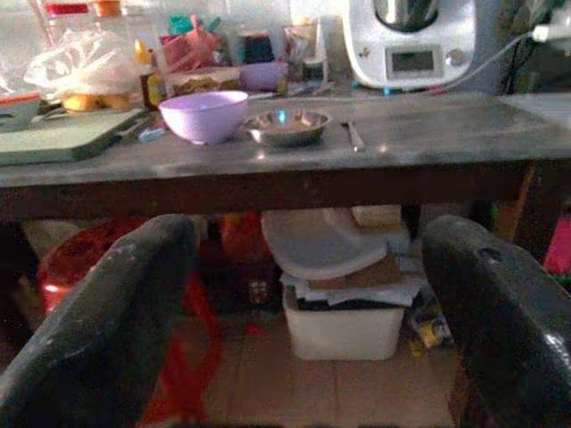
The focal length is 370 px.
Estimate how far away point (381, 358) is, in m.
1.003
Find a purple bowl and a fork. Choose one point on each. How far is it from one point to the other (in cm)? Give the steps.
Purple bowl: pixel (203, 116), depth ≈ 52.2 cm
Fork: pixel (351, 133), depth ≈ 56.5 cm
Difference in the image plane ≈ 22.0 cm
Depth difference = 56.5 - 52.2 = 4.3 cm
Straight-line distance = sqrt(difference in the image plane^2 + depth difference^2) = sqrt(22.0^2 + 4.3^2) = 22.4 cm
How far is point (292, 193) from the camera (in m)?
0.533
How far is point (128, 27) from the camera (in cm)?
87.8
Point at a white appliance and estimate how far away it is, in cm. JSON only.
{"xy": [410, 40], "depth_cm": 81.4}
